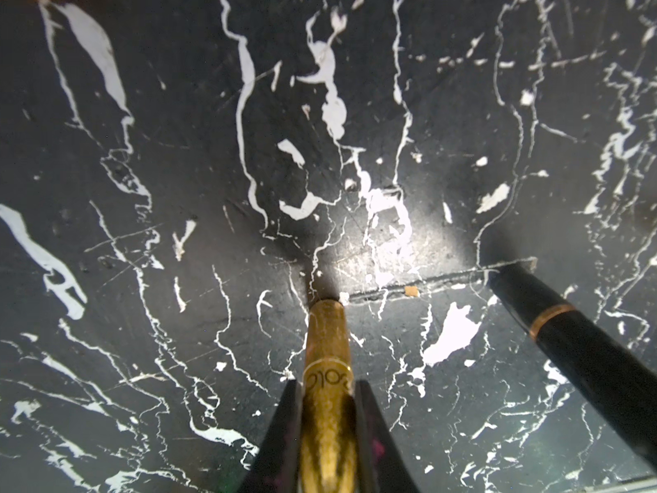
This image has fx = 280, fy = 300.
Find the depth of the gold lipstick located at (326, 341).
That's 11.4 centimetres.
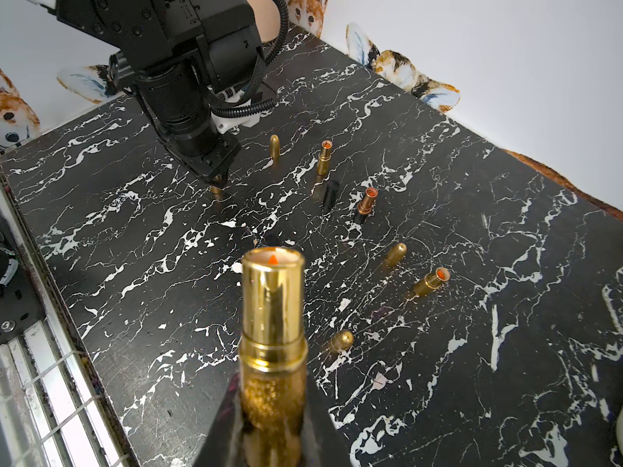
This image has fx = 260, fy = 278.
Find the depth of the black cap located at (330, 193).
That's 40.3 centimetres.
